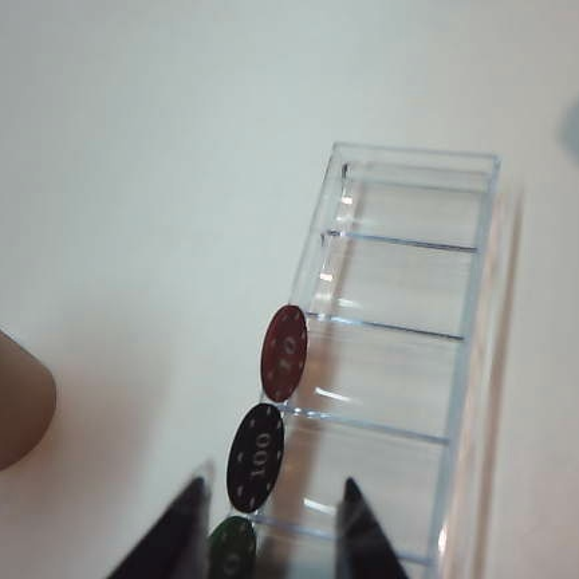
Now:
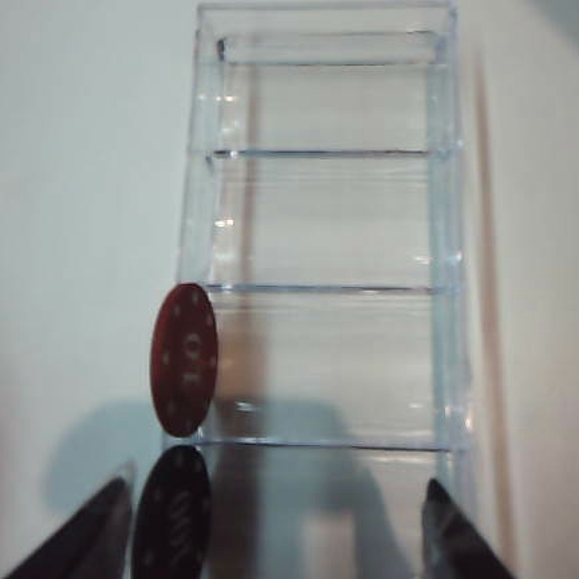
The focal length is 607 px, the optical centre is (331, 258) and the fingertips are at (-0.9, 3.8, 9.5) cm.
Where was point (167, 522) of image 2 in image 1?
[254, 445]
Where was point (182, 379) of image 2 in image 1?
[280, 363]
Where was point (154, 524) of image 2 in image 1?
[247, 440]
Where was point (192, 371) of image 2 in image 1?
[286, 361]
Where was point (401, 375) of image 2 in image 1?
[426, 393]
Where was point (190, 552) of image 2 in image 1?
[264, 477]
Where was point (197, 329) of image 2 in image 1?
[295, 336]
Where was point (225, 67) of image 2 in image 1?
[346, 181]
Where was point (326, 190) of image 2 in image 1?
[398, 266]
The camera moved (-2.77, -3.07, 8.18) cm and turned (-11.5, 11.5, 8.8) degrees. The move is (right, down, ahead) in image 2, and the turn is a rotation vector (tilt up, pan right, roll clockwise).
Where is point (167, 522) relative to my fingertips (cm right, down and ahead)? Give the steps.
Same point in image 1: (254, 445)
Lens distortion: small
With the camera's turn undone = (254, 445) rotated by (11.5, -11.5, -8.8) degrees = (152, 342)
Disparity in y = 342 - 522 = -180 px
Pixels from centre = 342 - 258 = 84 px
Depth = (focal length * move down - pixels from centre * move ahead) / disparity = (607 * (-3.07) - 84 * 8.18) / (-180) = (-1863.49 - 687.12) / (-180) = -2550.61 / (-180) = 14.2 cm
Right of the camera = (x - centre x) * depth / focal length = (167 - 331) * 14.2 / 607 = -3.8 cm
Down from the camera = (y - centre y) * depth / focal length = (522 - 258) * 14.2 / 607 = 6.2 cm
From the fingertips = (right, down, depth) - fingertips = (-3.8, 6.2, 14.2) - (-0.9, 3.8, 9.5) = (-2.9, 2.4, 4.7) cm
Between the fingers? no
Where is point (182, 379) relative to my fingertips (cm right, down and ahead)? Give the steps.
Same point in image 1: (280, 363)
Lens distortion: small
With the camera's turn undone = (280, 363) rotated by (11.5, -11.5, -8.8) degrees = (163, 258)
Disparity in y = 258 - 379 = -121 px
Pixels from centre = 258 - 258 = 0 px
Depth = (focal length * move down - pixels from centre * move ahead) / disparity = (607 * (-3.07) - 0 * 8.18) / (-121) = (-1863.49 - 0) / (-121) = -1863.49 / (-121) = 15.4 cm
Right of the camera = (x - centre x) * depth / focal length = (182 - 331) * 15.4 / 607 = -3.8 cm
Down from the camera = (y - centre y) * depth / focal length = (379 - 258) * 15.4 / 607 = 3.1 cm
From the fingertips = (right, down, depth) - fingertips = (-3.8, 3.1, 15.4) - (-0.9, 3.8, 9.5) = (-2.9, -0.7, 5.9) cm
Between the fingers? no
